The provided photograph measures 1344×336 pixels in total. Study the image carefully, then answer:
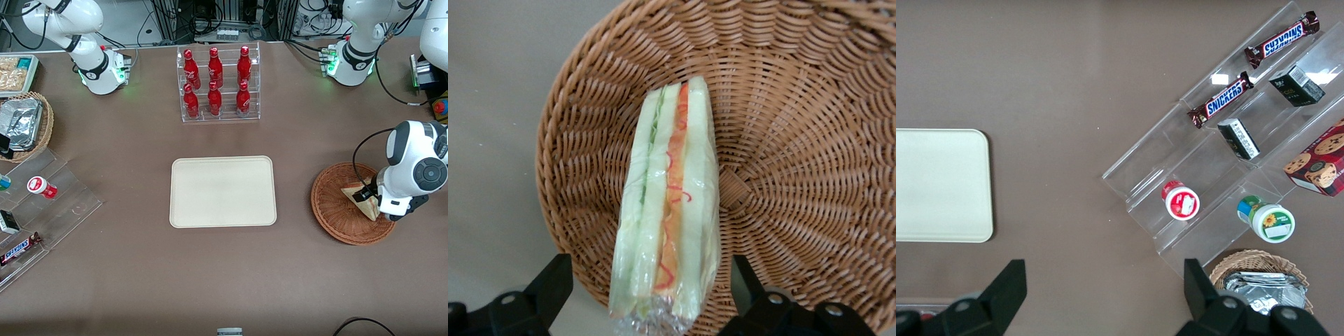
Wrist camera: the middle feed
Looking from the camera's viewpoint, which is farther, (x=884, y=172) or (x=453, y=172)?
(x=453, y=172)

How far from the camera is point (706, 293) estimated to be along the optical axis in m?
0.145

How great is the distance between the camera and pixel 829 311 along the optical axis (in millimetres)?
95

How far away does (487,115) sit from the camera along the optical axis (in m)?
0.262

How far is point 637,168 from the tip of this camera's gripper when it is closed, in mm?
55

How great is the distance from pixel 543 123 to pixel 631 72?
74 mm

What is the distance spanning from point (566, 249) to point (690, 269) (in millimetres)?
134

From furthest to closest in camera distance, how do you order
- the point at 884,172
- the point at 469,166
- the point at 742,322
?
the point at 469,166 → the point at 884,172 → the point at 742,322

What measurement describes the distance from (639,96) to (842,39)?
141 millimetres

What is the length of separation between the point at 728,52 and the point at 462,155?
0.925 ft

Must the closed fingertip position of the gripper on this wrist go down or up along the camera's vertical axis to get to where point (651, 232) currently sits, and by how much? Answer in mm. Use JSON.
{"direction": "up", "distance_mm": 20}

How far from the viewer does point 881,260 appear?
0.201 meters

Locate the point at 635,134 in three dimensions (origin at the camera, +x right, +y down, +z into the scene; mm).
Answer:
(-25, -25, 182)

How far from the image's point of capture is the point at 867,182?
207mm

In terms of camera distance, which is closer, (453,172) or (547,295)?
(547,295)

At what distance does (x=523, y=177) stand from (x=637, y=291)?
0.673 feet

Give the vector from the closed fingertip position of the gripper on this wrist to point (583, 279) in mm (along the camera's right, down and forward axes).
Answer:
(-66, 41, 70)

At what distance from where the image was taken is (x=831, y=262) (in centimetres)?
23.1

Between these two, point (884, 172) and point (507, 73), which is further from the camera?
point (507, 73)

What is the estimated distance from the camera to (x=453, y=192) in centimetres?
30.0

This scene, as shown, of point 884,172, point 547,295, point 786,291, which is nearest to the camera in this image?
point 547,295

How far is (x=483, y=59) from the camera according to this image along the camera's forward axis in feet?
0.803

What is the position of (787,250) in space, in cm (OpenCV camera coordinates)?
(9.8, 6.8, 23.5)

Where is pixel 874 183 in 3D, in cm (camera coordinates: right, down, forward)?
(15.2, 0.9, 20.4)

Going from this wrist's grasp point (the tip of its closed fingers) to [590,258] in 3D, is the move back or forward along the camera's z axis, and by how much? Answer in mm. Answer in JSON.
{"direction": "forward", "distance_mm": 77}

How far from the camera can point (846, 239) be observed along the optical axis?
8.81 inches

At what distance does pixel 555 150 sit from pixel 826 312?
0.193 metres
